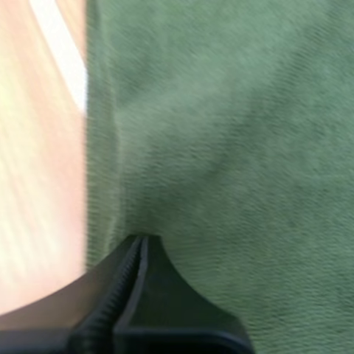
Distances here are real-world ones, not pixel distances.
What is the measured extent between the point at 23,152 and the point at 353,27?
0.191 m

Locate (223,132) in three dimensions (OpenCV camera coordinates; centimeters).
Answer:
(2.3, -2.2, 14.1)

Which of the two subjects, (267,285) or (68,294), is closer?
(68,294)

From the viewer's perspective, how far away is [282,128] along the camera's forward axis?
0.146 metres

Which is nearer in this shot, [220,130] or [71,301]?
[71,301]

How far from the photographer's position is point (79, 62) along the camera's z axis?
0.526ft

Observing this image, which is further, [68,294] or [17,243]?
[17,243]

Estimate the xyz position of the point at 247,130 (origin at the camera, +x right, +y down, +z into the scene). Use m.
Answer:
(0.035, -0.023, 0.144)

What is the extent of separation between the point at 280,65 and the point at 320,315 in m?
0.124

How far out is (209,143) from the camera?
13.9cm

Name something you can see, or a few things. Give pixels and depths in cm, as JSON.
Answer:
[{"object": "towel", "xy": [265, 148], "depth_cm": 14.4}]

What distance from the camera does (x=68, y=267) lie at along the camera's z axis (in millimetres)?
141

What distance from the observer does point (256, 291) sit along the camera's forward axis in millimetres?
134

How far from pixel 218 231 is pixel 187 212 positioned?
0.69 inches

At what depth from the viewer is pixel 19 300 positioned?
136 mm

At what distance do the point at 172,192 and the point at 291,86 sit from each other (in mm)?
83

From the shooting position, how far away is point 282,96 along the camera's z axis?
0.147 meters

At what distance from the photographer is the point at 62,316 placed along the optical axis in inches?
2.22
